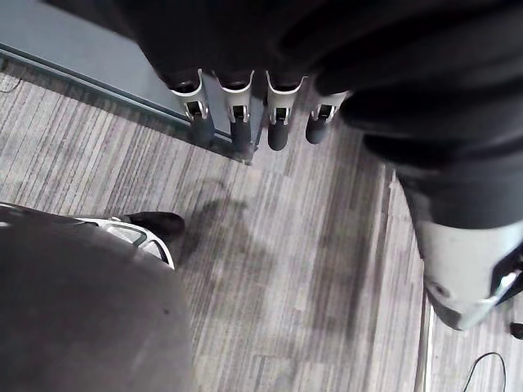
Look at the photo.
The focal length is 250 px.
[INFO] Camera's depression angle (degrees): 71
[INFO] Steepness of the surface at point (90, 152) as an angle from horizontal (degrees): 0
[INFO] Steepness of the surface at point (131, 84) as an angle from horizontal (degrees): 3
